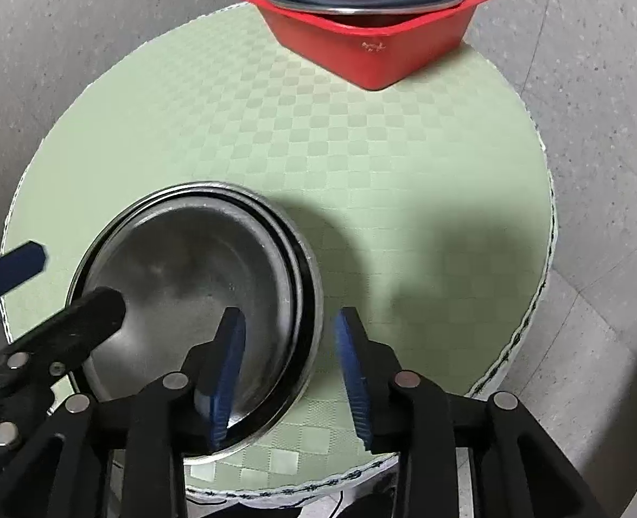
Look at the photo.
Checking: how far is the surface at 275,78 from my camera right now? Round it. 0.27 m
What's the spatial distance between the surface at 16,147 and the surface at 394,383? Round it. 1.57 m
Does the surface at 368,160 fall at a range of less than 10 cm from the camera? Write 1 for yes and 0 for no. 0
